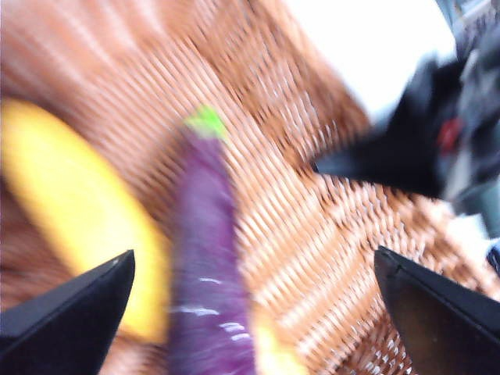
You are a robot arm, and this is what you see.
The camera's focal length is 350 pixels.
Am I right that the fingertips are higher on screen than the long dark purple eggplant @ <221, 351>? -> Yes.
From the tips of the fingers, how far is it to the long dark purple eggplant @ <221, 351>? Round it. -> 6 cm.
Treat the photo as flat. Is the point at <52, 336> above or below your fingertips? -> Below.
